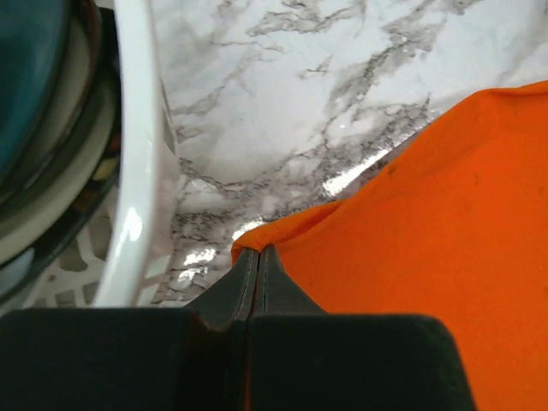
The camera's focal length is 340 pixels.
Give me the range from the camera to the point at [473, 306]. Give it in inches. 9.8
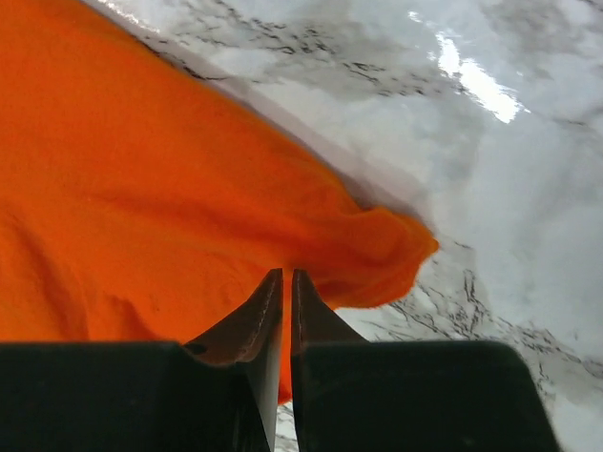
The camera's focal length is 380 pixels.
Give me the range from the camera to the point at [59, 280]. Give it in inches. 8.7
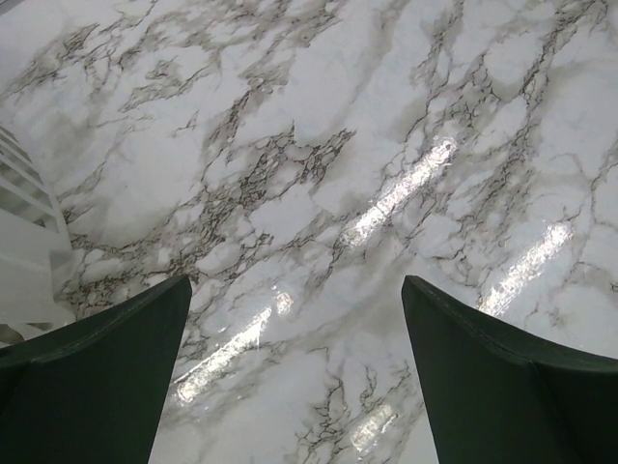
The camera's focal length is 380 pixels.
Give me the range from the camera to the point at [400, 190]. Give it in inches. 13.2
